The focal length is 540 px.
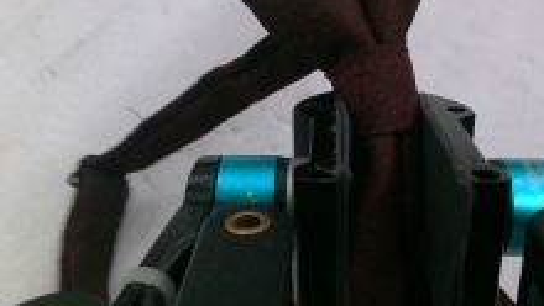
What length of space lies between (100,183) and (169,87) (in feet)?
0.135

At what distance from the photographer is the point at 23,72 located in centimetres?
19.8

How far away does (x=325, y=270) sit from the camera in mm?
79

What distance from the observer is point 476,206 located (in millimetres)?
72

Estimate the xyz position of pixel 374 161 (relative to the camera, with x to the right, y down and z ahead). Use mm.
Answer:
(17, 1, 89)

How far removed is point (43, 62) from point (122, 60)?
0.090 feet

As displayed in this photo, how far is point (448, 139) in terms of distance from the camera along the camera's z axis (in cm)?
8.2

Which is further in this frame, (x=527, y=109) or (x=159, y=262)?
(x=527, y=109)

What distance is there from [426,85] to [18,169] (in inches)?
5.71

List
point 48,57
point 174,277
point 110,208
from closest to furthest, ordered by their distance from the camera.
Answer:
point 174,277 → point 110,208 → point 48,57

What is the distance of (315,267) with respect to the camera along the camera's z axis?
3.13 inches

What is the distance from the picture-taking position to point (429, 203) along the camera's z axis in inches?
3.43

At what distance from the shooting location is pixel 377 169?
8.9 centimetres

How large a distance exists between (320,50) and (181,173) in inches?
4.20

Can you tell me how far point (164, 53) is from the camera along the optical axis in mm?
203

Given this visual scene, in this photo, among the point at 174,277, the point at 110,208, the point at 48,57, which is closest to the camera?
the point at 174,277

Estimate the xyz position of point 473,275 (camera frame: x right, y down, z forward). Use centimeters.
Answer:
(2.9, 1.8, 7.6)

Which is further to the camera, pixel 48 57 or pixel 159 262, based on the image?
pixel 48 57

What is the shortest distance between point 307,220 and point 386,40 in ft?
0.106

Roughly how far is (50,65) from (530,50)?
0.604 feet

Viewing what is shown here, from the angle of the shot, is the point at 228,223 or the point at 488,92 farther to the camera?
the point at 488,92

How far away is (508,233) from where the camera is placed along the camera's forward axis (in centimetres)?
7.5

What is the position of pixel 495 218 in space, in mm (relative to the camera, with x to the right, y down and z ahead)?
(31, 9, 73)
